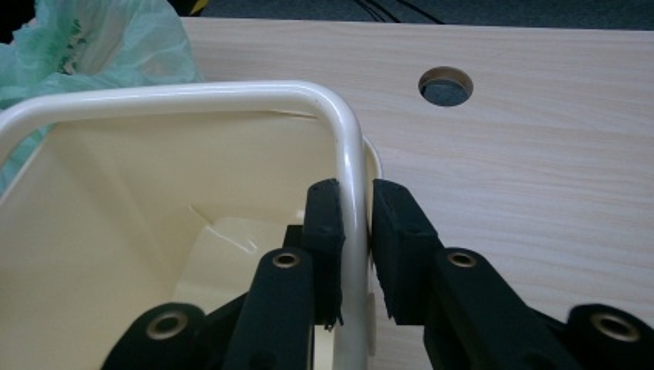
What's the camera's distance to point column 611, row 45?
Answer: 31.4 centimeters
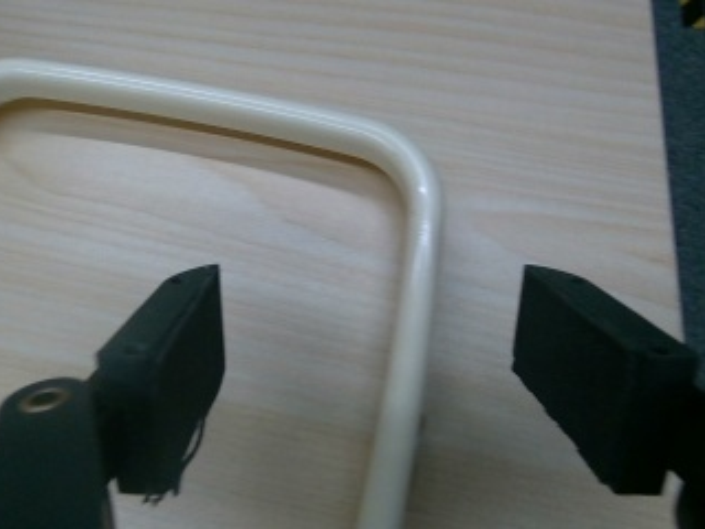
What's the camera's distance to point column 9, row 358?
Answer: 12.2 centimeters
